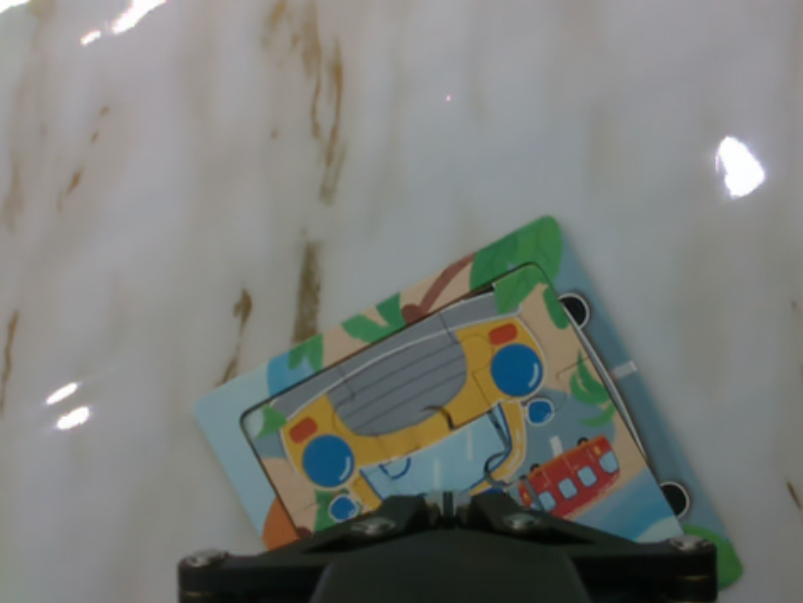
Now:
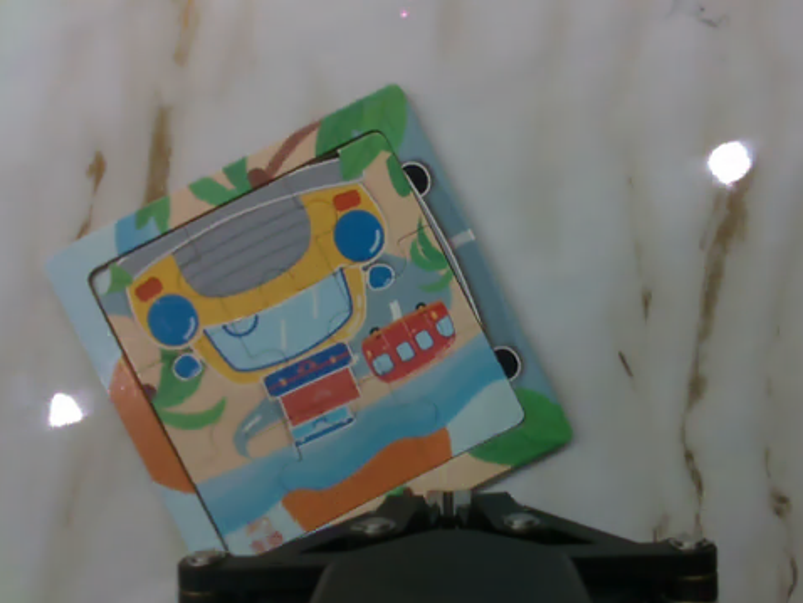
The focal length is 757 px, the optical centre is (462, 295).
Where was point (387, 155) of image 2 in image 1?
[543, 287]
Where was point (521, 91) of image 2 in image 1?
[678, 217]
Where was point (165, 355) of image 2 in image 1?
[321, 496]
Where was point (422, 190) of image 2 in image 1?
[580, 322]
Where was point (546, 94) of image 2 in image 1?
[704, 220]
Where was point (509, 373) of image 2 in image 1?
[677, 510]
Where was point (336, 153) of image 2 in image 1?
[491, 287]
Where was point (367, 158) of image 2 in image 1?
[523, 291]
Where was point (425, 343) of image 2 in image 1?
[588, 479]
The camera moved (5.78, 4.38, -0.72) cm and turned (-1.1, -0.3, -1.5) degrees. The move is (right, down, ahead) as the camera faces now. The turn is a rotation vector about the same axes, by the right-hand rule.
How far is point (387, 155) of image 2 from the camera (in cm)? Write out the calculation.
Match in image 1: (543, 287)
Lens distortion: small
With the camera's turn undone = (543, 287) rotated by (1.1, 0.3, 1.5) degrees = (547, 275)
Shift in x = 547 - 387 = 160 px
Pixels from centre = 547 - 462 = 85 px
Depth = (focal length * move right - pixels from centre * move ahead) / shift = (757 * 5.78 - 85 * (-0.72)) / 160 = (4375.46 - (-61.2)) / 160 = 4436.66 / 160 = 27.7 cm
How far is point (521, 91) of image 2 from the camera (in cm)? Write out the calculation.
Match in image 1: (678, 217)
Lens distortion: small
With the camera's turn undone = (678, 217) rotated by (1.1, 0.3, 1.5) degrees = (685, 208)
Shift in x = 685 - 521 = 164 px
Pixels from centre = 685 - 462 = 223 px
Depth = (focal length * move right - pixels from centre * move ahead) / shift = (757 * 5.78 - 223 * (-0.72)) / 164 = (4375.46 - (-160.56)) / 164 = 4536.02 / 164 = 27.7 cm
